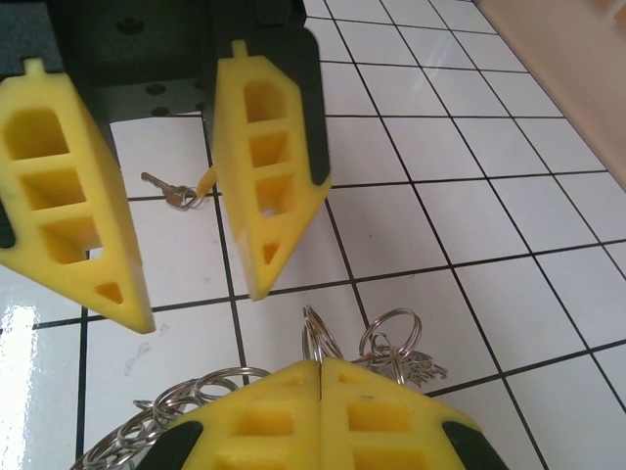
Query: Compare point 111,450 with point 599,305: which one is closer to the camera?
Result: point 111,450
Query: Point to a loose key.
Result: 173,191
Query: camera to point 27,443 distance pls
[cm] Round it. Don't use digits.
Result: twenty-two centimetres
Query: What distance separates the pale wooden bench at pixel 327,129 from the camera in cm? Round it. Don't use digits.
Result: pale wooden bench not visible
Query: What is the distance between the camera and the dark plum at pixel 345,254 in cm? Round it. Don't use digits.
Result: no dark plum in view
